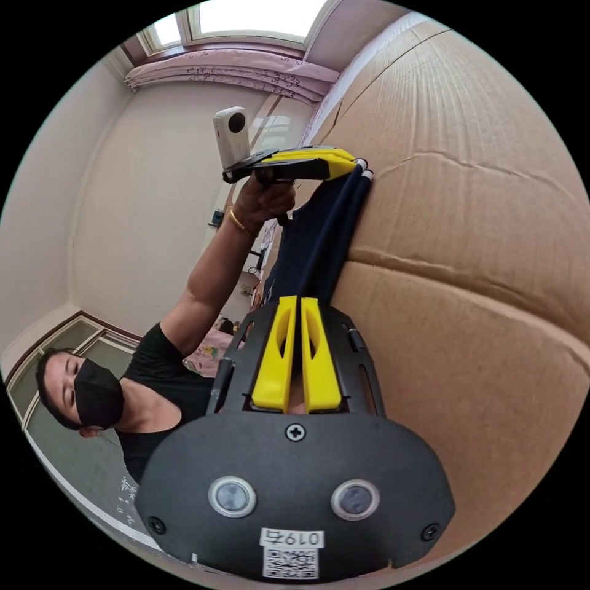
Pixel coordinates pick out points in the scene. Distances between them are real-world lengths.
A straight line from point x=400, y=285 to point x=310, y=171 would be 200 millimetres long.
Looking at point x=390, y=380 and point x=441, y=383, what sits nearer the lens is point x=441, y=383.
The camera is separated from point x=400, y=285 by 134 millimetres.
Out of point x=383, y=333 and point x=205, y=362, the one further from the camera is point x=205, y=362.
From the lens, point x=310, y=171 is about 207 millimetres away.
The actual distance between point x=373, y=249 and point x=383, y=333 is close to 91 millimetres.
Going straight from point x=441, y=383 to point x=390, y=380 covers 44 millimetres.
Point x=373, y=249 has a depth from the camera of 173 millimetres.
